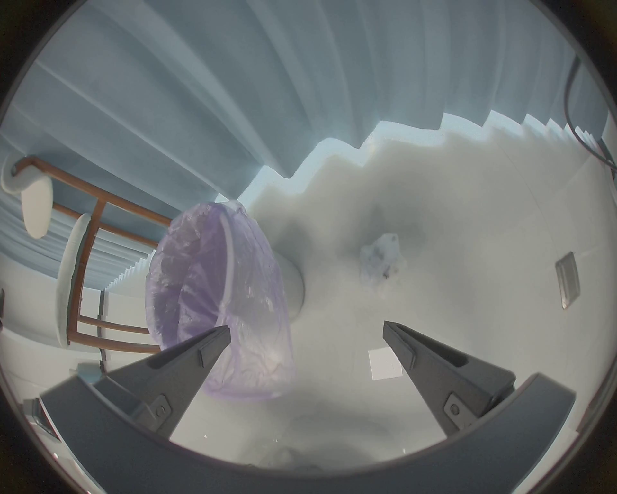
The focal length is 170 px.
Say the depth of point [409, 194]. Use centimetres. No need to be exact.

35cm

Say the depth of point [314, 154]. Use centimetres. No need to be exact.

50cm

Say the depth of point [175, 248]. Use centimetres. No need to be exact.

25cm

